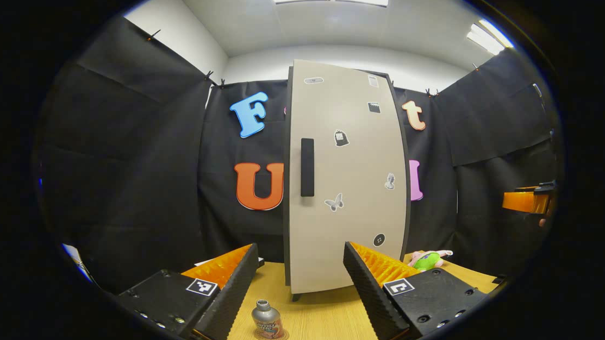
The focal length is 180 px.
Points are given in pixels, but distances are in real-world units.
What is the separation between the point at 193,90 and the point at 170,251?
108.6 centimetres

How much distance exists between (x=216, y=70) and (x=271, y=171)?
5.655 ft

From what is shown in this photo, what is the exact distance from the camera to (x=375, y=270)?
3.74 inches

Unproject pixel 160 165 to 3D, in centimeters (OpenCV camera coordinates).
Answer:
(-72.0, -2.2, 66.2)

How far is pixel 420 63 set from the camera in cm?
141.0

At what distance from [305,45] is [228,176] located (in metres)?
2.03

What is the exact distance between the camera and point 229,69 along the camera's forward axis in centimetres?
166.2

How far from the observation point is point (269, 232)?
835 millimetres

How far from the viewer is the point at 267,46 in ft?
5.56

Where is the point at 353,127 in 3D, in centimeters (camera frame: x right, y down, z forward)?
(13.8, -13.0, 44.4)

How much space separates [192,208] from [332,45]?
240.9 centimetres

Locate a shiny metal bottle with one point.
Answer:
(266, 319)

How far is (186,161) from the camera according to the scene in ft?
2.69

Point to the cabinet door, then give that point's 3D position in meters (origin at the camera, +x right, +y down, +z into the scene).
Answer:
(348, 178), at (0.113, 0.024, 0.421)

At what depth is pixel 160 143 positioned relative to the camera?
662mm

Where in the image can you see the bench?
[329,319]

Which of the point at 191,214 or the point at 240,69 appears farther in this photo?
the point at 240,69

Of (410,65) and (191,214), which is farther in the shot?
(410,65)

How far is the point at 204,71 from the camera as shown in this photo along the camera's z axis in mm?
1366

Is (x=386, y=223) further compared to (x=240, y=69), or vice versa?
(x=240, y=69)
